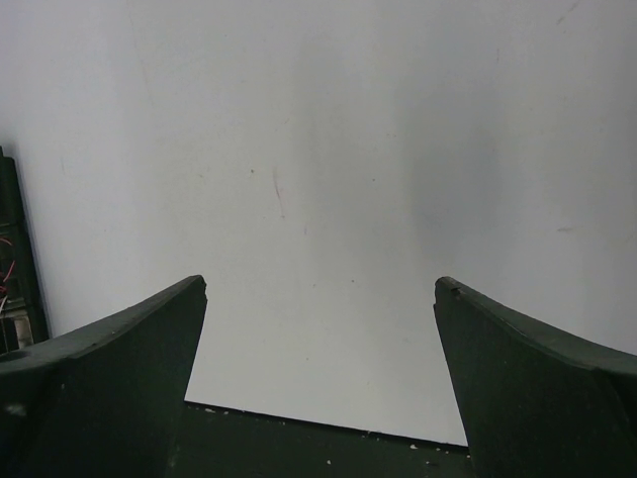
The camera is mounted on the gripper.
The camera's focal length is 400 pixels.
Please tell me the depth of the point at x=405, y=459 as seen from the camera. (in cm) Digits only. 33.2
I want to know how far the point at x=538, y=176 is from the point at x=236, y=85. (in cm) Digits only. 28.0
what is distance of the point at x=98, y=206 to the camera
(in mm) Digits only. 517
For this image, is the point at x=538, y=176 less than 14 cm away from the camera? no
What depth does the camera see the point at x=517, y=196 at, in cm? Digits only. 27.2
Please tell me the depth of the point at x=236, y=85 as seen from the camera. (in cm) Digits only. 38.4
